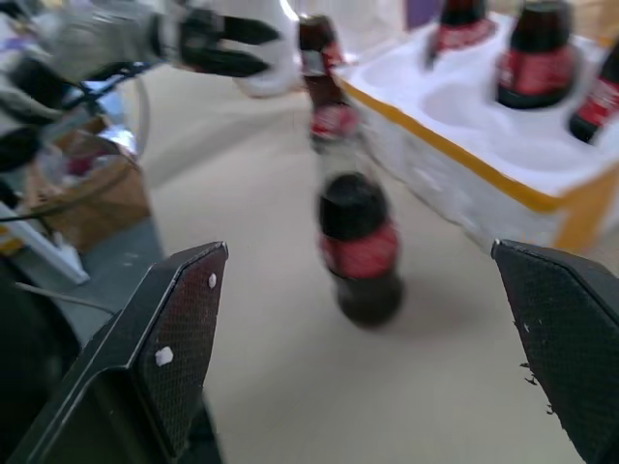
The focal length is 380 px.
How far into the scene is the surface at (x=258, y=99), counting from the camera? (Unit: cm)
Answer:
61.6
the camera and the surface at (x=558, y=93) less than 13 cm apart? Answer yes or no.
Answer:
No.
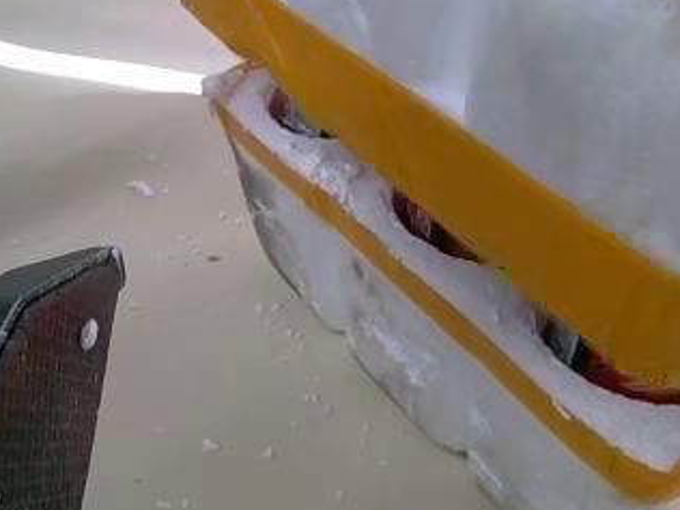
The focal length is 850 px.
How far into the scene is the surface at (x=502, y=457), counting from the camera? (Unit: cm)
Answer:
29.3
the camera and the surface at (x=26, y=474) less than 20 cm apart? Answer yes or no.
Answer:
Yes.
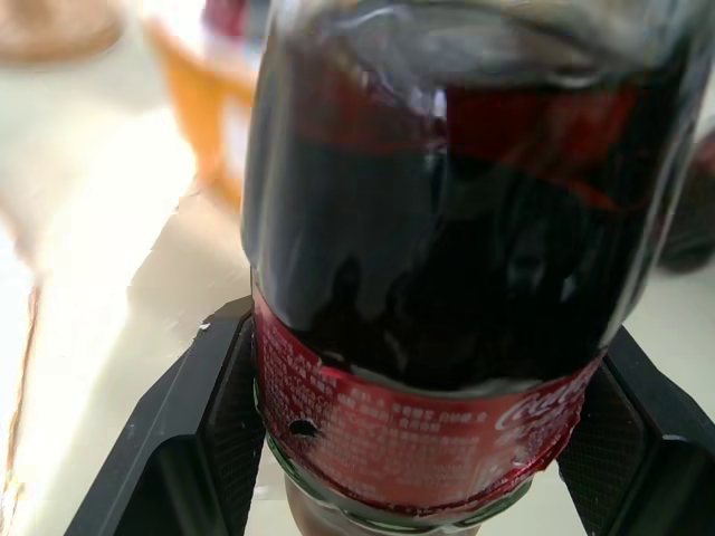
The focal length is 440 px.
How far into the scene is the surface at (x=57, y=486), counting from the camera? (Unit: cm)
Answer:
16.8
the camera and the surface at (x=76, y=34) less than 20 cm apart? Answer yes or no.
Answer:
No.
